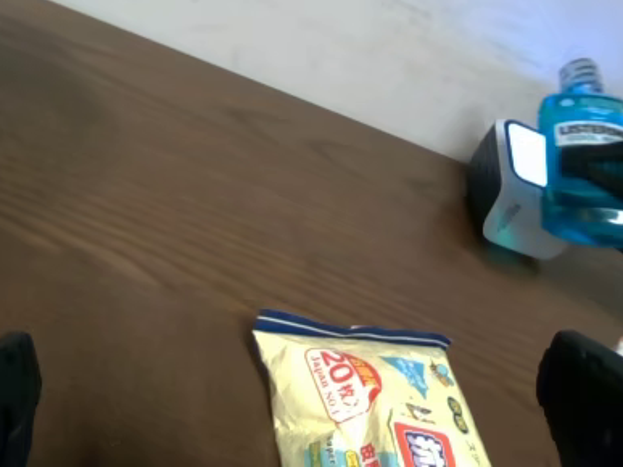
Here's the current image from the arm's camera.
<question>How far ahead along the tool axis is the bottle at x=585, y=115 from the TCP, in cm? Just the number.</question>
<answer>31.6</answer>
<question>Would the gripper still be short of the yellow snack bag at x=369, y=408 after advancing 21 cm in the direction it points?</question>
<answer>No.</answer>
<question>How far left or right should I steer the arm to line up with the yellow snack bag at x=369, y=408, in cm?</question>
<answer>right 4.3</answer>
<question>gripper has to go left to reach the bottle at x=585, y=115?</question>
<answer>No.</answer>
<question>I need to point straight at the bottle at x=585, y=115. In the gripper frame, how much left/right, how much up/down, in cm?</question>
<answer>right 23.7; down 6.2</answer>
